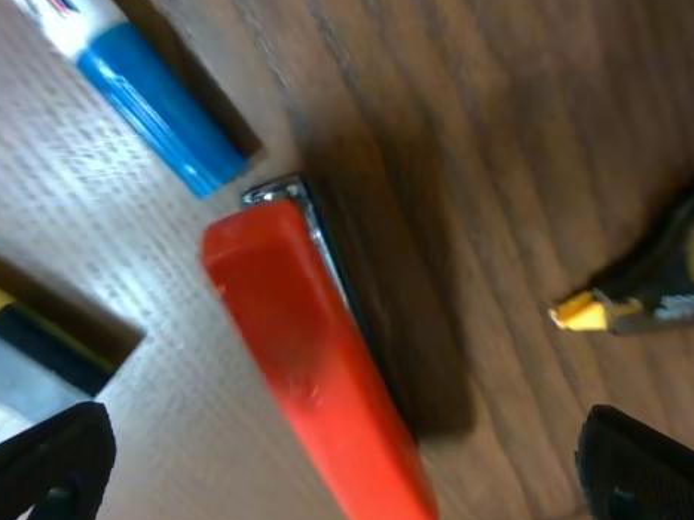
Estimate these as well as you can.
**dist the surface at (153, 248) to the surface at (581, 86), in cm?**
11.2 centimeters

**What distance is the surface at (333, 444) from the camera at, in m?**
0.107 meters

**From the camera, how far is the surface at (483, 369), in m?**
0.140 meters

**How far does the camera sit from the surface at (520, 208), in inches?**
4.8 inches

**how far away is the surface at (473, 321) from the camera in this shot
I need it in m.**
0.134 meters

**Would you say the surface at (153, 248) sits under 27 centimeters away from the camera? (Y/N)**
Y

